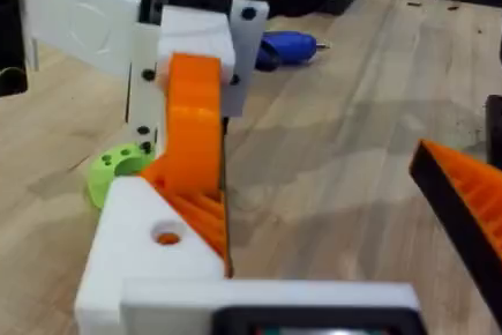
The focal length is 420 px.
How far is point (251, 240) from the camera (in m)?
0.361
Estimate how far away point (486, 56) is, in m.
0.659
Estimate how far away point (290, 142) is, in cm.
47.2
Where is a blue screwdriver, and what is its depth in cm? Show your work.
Location: (289, 47)
Edge pixels: (292, 31), (292, 65)
Size in pixels = 65 - 31 = 34 px
Actual size ≈ 4.7 cm
Depth = focal length * actual size / size in pixels = 420 * 4.7 / 34 = 58.1 cm
